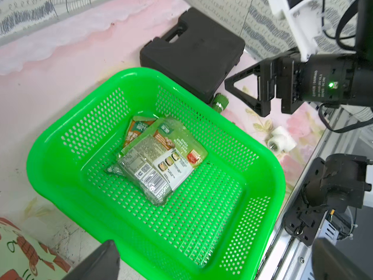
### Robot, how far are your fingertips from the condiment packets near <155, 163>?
32.0 centimeters

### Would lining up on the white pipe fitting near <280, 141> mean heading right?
Yes

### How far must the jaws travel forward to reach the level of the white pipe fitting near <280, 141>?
36.3 centimeters

